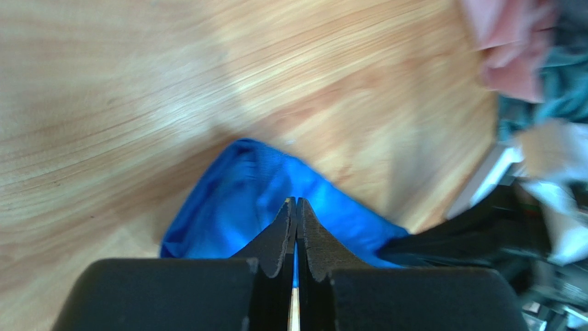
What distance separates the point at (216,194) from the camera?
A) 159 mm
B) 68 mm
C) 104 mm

A

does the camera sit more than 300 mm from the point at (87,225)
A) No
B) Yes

A

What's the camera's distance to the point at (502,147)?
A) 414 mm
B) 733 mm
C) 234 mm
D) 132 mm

A

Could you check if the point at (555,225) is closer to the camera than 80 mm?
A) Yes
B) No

B

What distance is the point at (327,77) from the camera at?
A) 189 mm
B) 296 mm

A

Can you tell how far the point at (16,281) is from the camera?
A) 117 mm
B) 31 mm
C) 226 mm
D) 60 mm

A

